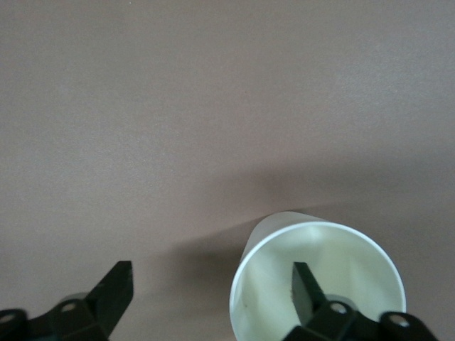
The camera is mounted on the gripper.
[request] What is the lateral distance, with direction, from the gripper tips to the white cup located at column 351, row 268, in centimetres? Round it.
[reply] Looks like 9 cm to the right.
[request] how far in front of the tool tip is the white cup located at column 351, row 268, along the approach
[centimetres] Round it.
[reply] Roughly 1 cm ahead of the tips.
